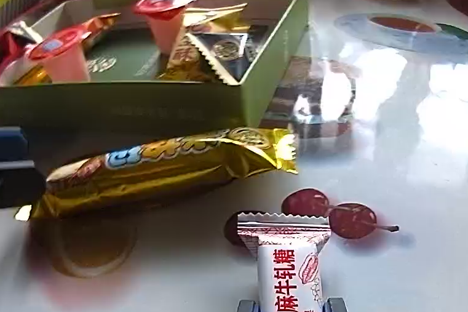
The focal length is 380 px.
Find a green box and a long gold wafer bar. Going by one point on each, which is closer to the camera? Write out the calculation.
Green box: pixel (275, 63), depth ≈ 19.8 cm
Long gold wafer bar: pixel (164, 168), depth ≈ 15.1 cm
Compare the depths: 15.1 < 19.8
Closer: long gold wafer bar
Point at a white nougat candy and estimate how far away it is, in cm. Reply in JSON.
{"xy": [288, 293], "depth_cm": 11.6}
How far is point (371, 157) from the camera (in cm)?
17.5
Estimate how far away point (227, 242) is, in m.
0.151
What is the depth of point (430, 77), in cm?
21.6
